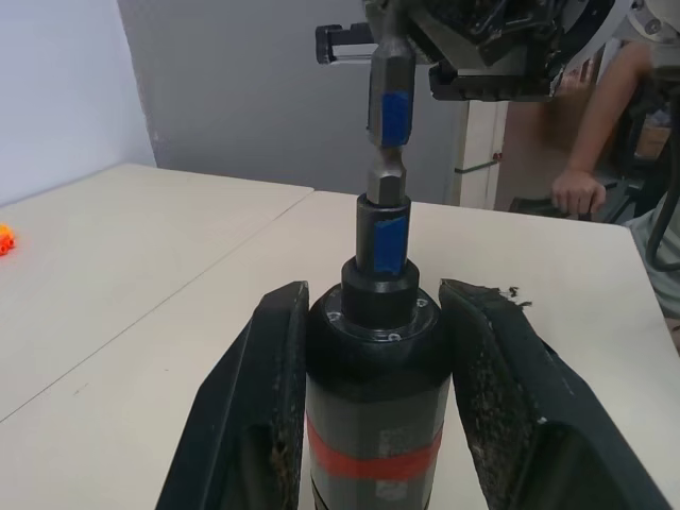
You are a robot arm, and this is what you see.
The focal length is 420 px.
Q: Okay, the spot seen at x=373, y=404 versus the spot at pixel x=638, y=278: which one's closer to the camera?
A: The spot seen at x=373, y=404.
Q: How far is the spot at pixel x=325, y=352 away from the spot seen at x=373, y=404? Give it in inches.
A: 0.5 in.
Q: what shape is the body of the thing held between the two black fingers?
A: It's a cylinder.
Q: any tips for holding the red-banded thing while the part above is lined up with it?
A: grip firmly, keep it upright
Q: How far back from the spot at pixel x=325, y=352 is the spot at pixel x=198, y=311 along the optical axis? Give it in inches.
A: 10.3 in.
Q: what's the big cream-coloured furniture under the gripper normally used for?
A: It's a table, used for putting things on and working at.
